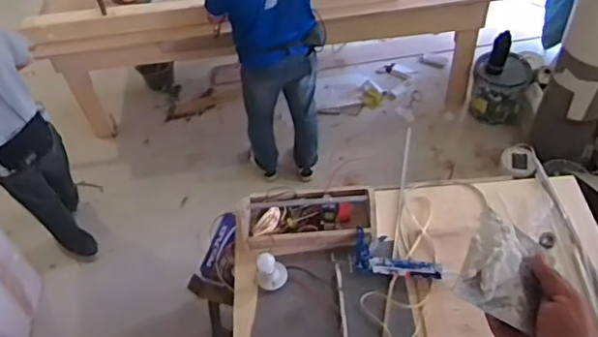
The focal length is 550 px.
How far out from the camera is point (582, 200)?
1756 millimetres

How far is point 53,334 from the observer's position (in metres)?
2.431

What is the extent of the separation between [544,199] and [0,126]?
76.94 inches

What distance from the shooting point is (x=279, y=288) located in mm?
1720

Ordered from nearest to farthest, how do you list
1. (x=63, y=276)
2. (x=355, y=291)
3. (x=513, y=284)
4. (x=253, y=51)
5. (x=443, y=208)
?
(x=513, y=284)
(x=355, y=291)
(x=443, y=208)
(x=253, y=51)
(x=63, y=276)

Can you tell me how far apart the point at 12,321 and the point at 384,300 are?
167.7 centimetres

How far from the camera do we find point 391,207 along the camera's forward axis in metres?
1.824

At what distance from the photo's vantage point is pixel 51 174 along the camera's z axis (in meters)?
2.439

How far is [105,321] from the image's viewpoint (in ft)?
7.997

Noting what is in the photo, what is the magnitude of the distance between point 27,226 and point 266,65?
1.396 m

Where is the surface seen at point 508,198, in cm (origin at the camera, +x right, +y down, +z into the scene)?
(69.3, 9.8, 183.5)

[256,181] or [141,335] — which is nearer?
[141,335]

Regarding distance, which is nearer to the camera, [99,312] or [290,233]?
[290,233]

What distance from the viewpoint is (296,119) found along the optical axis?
2714 millimetres

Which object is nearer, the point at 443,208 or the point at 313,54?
the point at 443,208

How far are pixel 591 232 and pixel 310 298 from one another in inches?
35.80

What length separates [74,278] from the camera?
2.646 m

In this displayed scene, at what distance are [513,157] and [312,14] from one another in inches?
47.78

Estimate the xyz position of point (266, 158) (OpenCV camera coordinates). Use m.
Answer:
(-0.165, -0.052, 2.828)

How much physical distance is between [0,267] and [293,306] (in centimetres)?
142.3

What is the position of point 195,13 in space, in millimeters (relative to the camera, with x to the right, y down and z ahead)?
(-513, -773, 2759)

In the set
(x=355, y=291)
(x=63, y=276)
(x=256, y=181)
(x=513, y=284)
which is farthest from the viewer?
(x=256, y=181)

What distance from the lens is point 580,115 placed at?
2492mm
